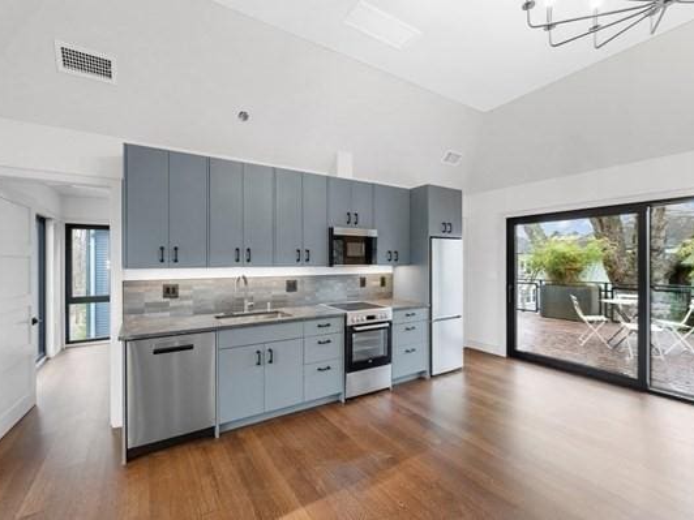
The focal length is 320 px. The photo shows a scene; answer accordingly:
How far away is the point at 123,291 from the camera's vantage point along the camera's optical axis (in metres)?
2.85

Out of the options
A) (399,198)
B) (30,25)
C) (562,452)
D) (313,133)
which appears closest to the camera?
(30,25)

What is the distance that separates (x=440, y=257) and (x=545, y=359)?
86.0 inches

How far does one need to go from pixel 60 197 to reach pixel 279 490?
19.1ft

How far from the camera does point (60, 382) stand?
3.79 metres

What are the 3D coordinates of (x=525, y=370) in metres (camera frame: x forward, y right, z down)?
(4.49, 2.40, 1.50)

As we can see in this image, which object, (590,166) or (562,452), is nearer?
(562,452)

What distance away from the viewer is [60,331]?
199 inches

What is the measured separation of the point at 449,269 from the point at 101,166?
4003 millimetres

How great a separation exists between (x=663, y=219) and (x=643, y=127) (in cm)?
106

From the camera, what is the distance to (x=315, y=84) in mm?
3080

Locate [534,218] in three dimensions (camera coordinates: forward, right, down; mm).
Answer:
(4851, 2723, -614)

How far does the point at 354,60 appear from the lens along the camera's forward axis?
3.06m

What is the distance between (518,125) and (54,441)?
19.1 ft

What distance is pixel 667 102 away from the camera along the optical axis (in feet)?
10.5

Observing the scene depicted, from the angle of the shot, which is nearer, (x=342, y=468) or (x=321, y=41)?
(x=342, y=468)

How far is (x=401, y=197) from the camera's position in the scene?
4.30 metres

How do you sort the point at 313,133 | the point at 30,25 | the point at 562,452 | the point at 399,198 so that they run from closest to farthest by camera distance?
the point at 30,25 < the point at 562,452 < the point at 313,133 < the point at 399,198

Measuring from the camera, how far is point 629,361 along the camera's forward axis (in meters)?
4.13

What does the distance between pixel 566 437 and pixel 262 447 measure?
8.38ft

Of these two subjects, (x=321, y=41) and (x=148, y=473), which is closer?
(x=148, y=473)

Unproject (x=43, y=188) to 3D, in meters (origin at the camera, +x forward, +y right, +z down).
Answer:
(4.31, -4.29, -1.02)

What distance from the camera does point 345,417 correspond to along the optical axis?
3107mm
